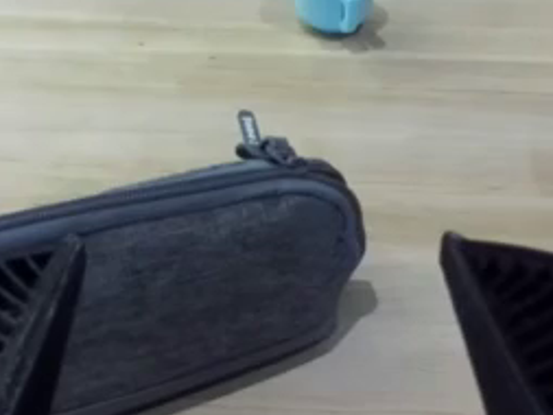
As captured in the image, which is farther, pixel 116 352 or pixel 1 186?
pixel 1 186

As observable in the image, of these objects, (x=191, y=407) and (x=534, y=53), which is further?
(x=534, y=53)

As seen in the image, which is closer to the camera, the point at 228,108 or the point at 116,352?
the point at 116,352

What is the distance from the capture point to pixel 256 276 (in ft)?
1.025

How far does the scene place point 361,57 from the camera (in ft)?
1.770

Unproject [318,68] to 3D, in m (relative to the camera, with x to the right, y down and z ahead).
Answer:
(0.027, -0.092, 0.528)

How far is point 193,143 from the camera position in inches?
18.42

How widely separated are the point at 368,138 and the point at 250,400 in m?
0.193

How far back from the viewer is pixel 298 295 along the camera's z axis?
32.6 centimetres

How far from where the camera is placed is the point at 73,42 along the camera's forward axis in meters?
0.552

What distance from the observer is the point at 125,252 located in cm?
29.0

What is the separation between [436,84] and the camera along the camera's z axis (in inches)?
20.29

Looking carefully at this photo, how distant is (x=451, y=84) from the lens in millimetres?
515

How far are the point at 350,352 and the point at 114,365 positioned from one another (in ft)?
0.355

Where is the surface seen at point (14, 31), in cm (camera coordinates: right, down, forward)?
(-18.8, -12.6, 56.2)

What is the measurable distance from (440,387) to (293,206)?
105mm

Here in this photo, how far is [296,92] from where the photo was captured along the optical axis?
508 mm

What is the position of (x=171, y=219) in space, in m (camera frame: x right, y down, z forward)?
(-0.039, 0.004, 0.296)

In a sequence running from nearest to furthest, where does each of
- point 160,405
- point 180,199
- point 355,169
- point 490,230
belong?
point 180,199 < point 160,405 < point 490,230 < point 355,169

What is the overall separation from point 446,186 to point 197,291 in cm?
19.0

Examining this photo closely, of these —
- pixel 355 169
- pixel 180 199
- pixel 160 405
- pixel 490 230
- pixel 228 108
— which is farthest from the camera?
pixel 228 108

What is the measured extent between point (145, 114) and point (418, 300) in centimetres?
20.9

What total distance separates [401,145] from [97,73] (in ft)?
0.676
